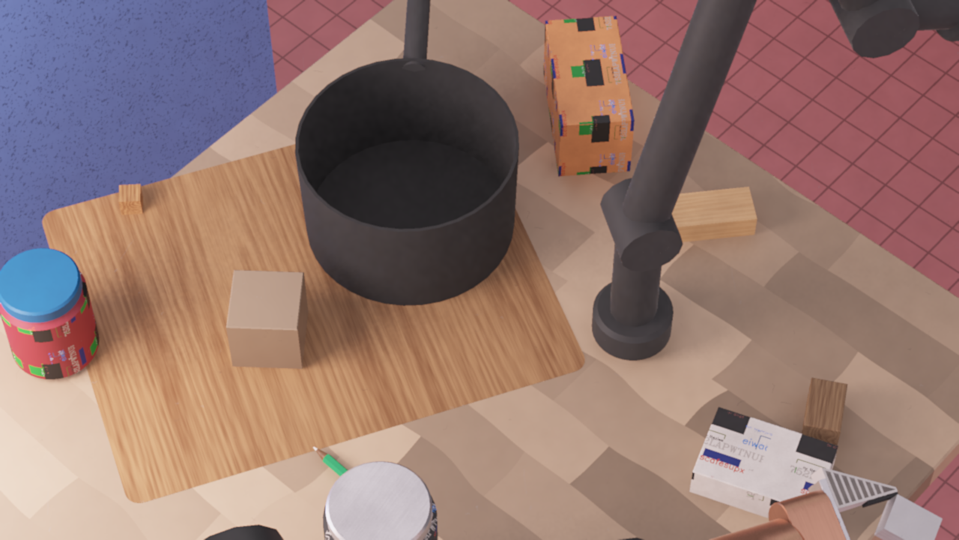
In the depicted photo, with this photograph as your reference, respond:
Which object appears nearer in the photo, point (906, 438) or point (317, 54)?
point (906, 438)

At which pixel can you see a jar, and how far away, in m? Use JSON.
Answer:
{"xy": [47, 313], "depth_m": 1.897}

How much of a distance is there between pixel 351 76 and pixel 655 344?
0.37m

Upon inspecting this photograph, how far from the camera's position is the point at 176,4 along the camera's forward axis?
2.50 m

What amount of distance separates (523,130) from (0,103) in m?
0.59

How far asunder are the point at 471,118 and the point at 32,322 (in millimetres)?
453

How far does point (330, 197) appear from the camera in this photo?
2092 millimetres

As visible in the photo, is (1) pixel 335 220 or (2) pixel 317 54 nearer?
(1) pixel 335 220

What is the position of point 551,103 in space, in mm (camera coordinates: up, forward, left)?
(158, 2122, -69)

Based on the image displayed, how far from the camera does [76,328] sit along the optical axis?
1.93m

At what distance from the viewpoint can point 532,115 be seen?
2.16 metres

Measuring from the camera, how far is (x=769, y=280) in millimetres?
2040

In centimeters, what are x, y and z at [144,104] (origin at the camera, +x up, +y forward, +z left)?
(19.0, 256.1, 38.5)

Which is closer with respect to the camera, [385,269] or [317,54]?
[385,269]

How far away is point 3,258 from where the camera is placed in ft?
8.26

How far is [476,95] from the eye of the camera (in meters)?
2.05

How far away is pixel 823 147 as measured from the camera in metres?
3.11

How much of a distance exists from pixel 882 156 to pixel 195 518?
1493mm
